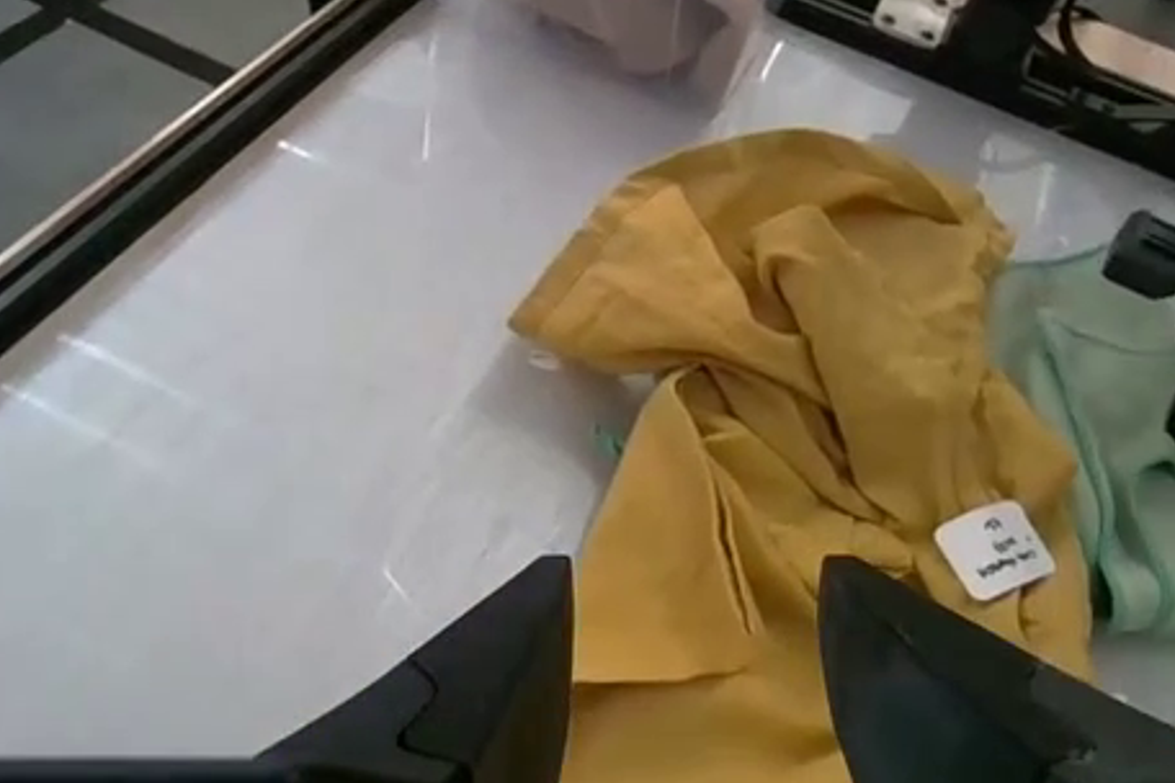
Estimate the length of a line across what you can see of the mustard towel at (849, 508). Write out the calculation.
Physical span ≈ 21.3 cm
Opposite edges: (586, 535), (1071, 487)
Span in the image = √((1071 - 586)² + (535 - 487)²) = 487 px
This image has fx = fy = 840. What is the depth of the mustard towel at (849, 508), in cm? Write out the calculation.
Distance = focal length · physical span / span in the image = 840 · 21.3 / 487 = 36.7 cm
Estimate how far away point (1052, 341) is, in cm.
44.8
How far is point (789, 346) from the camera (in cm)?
34.0
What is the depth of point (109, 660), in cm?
30.9
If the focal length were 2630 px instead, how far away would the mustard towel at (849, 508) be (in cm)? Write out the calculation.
Distance = focal length · physical span / span in the image = 2630 · 21.3 / 487 = 115.0 cm
